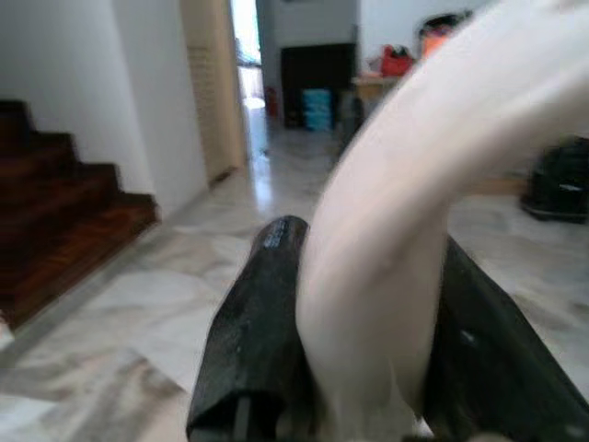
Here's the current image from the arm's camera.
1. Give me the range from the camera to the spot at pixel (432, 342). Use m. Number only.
0.060
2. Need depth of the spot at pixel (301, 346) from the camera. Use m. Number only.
0.058
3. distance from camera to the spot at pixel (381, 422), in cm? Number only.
6.2
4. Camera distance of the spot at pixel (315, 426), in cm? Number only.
6.2
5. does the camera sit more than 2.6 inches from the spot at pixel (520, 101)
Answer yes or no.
No.
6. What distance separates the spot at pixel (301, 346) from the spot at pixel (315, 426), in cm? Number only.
1.5
